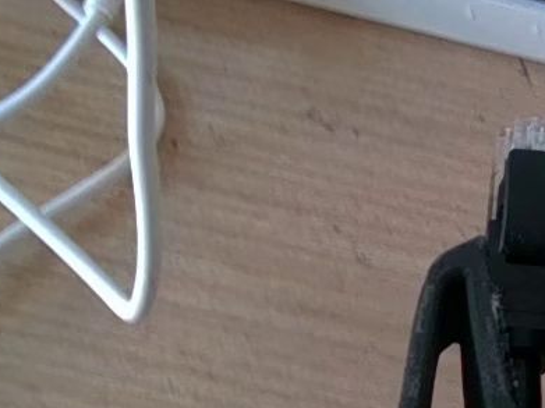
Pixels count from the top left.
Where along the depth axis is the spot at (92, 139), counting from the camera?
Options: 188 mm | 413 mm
188 mm
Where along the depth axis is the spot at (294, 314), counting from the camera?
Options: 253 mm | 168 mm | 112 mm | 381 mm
168 mm
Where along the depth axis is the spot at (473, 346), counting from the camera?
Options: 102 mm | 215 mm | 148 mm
102 mm
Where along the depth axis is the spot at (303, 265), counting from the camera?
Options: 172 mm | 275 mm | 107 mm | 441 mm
172 mm
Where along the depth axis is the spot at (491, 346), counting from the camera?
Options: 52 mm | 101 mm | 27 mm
101 mm
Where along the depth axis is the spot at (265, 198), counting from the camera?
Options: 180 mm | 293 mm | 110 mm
180 mm
